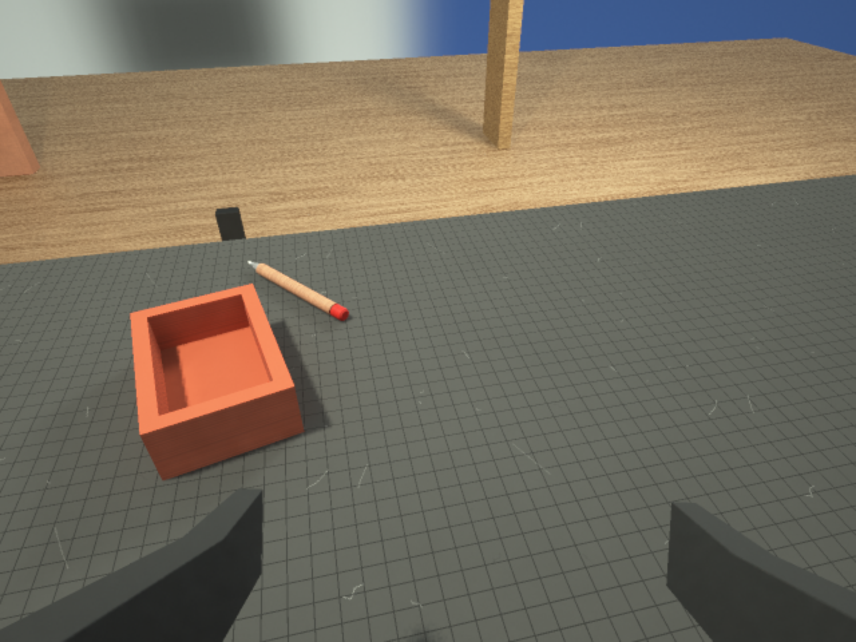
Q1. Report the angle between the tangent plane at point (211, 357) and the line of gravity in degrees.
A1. 90°.

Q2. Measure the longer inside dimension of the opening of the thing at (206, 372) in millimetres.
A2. 73 millimeters.

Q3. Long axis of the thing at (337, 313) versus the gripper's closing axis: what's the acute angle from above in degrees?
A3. 39°.

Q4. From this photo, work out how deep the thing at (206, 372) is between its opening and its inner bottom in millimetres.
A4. 22 millimeters.

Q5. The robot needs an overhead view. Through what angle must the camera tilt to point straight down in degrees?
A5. 52°.

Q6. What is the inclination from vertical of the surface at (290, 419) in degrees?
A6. 0°.

